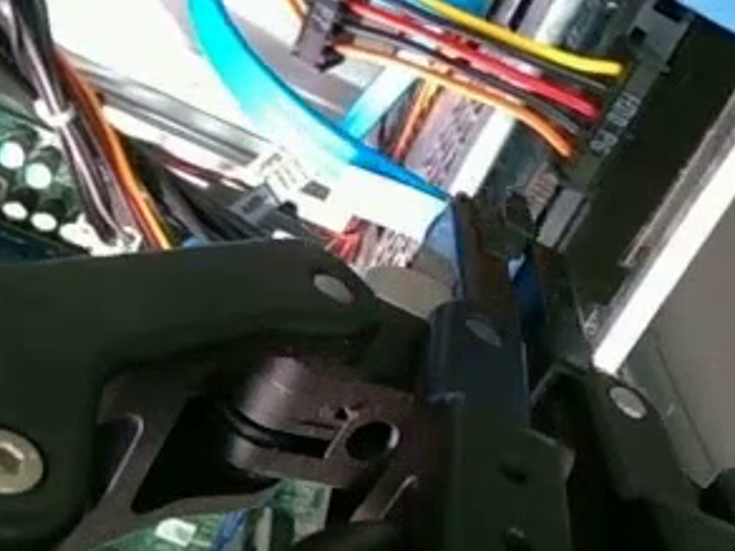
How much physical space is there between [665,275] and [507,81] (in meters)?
0.048

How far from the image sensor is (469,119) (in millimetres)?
197

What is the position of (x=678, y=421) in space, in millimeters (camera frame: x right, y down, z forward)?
(87, 41, 273)

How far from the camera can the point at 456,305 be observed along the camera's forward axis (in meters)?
0.122

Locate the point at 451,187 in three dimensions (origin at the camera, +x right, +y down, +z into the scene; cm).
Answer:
(1.5, -1.6, 18.1)

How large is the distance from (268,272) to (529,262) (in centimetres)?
5.4

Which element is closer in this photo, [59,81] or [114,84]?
[59,81]

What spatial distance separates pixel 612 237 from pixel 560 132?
0.026 metres

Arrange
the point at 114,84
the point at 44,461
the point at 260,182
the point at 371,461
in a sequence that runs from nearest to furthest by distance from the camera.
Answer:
the point at 44,461 < the point at 371,461 < the point at 260,182 < the point at 114,84

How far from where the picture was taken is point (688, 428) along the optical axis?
266mm

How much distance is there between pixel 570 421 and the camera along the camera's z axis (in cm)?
12.1

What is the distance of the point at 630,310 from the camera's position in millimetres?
181

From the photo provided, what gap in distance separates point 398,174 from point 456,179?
23 millimetres

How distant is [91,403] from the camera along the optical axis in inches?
3.12

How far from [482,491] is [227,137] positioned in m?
0.255

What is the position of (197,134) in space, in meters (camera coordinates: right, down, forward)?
(-0.054, -0.045, 0.325)

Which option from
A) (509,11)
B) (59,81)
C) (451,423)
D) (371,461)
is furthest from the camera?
(59,81)

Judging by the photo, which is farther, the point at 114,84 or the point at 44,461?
the point at 114,84

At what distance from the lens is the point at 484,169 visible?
0.585 feet

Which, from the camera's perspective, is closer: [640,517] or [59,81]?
[640,517]

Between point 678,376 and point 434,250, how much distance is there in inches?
6.34

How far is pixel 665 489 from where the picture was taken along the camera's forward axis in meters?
0.108

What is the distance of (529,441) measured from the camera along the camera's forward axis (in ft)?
0.317
